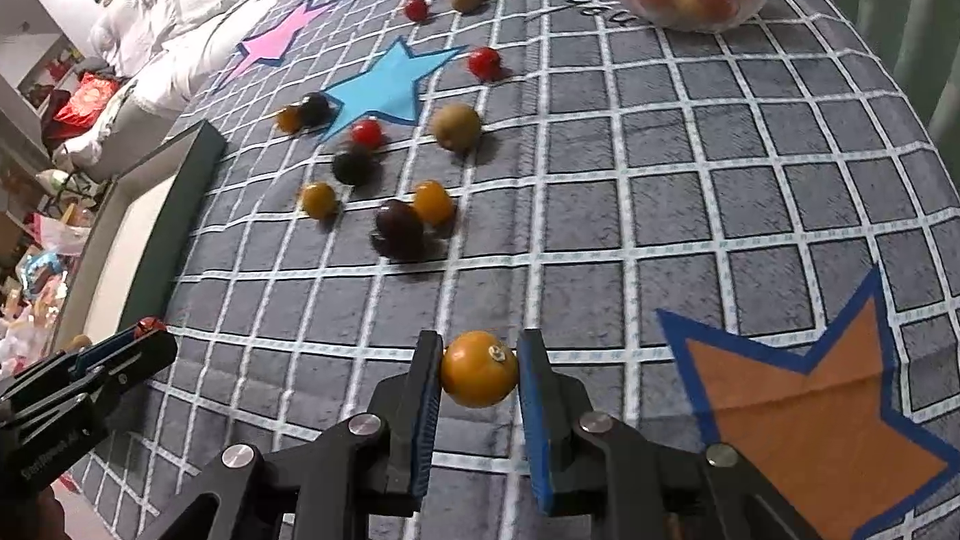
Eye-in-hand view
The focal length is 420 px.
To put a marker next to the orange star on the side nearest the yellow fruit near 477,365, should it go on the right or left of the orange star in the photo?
left
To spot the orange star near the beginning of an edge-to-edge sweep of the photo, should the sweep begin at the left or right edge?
right
